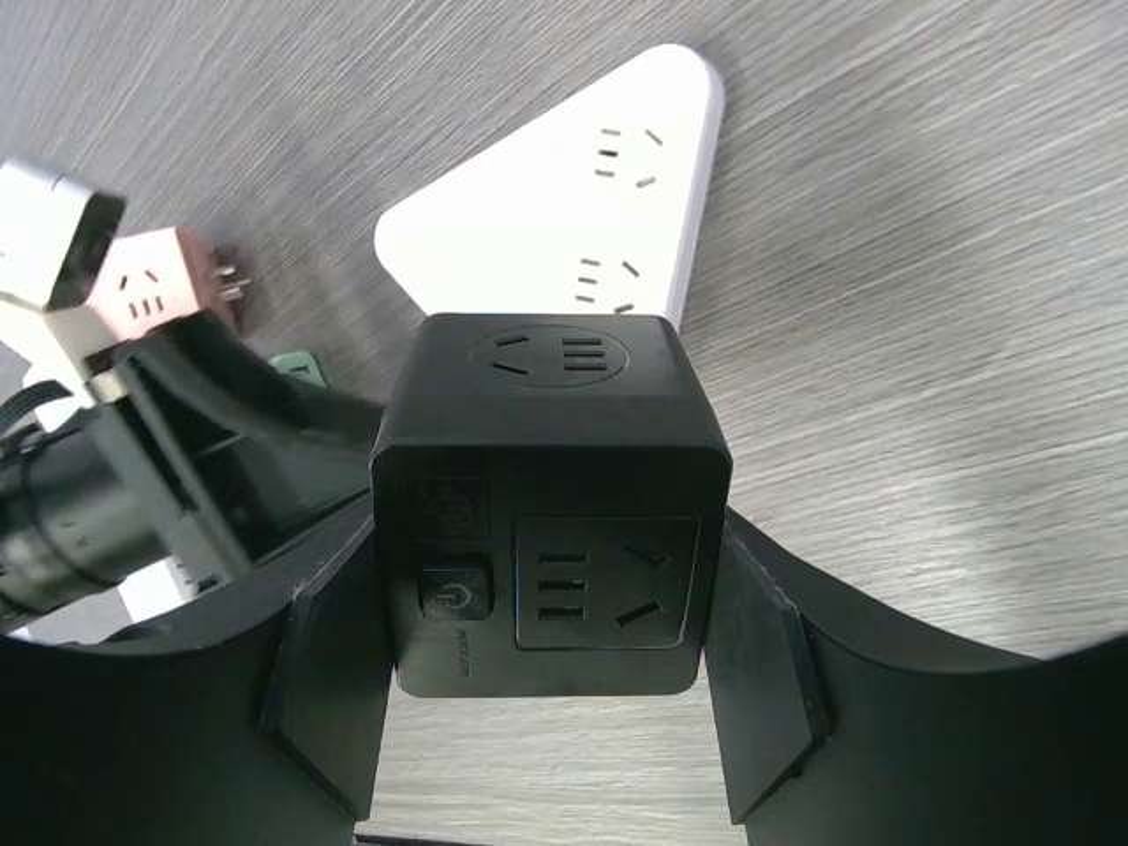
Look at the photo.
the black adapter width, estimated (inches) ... 2.2
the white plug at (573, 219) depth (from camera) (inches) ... 9.1
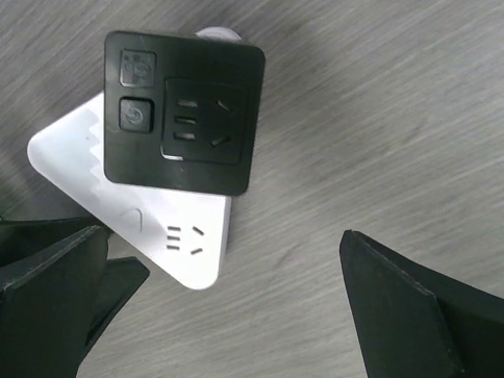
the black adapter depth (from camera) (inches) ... 5.9
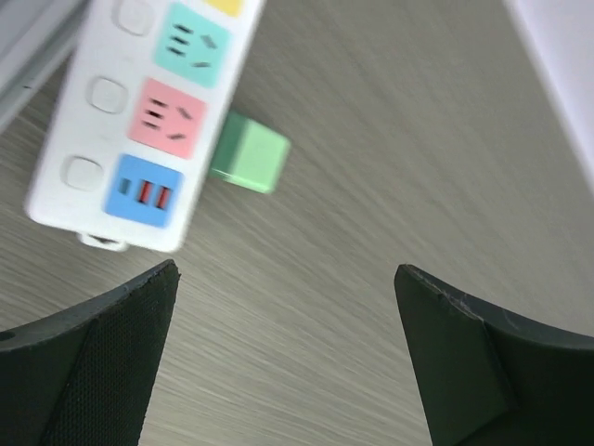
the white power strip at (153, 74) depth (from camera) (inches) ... 7.5
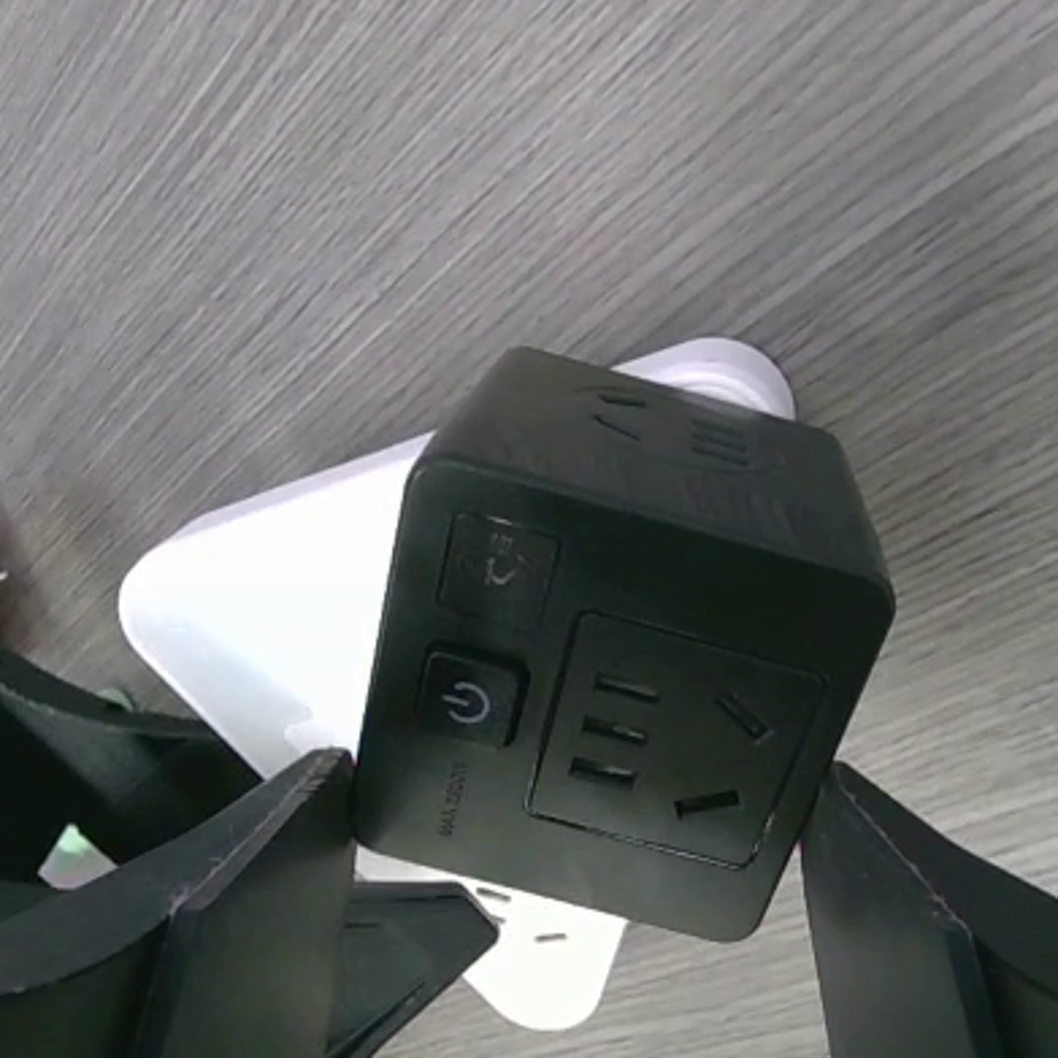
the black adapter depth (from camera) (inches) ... 4.8
